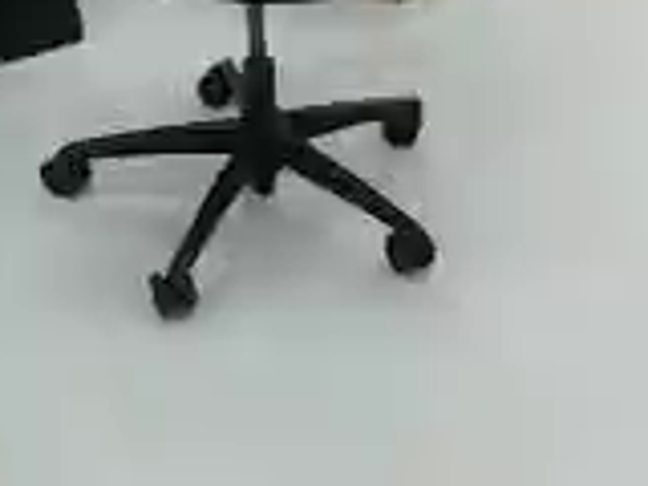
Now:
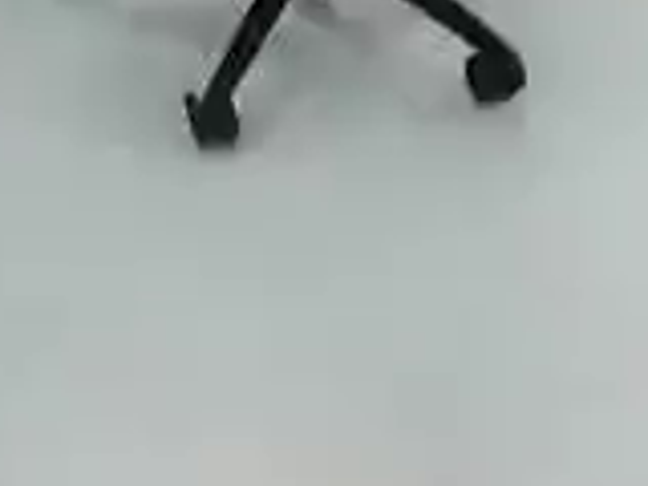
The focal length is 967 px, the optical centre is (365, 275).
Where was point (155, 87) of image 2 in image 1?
[122, 272]
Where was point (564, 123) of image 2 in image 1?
[471, 291]
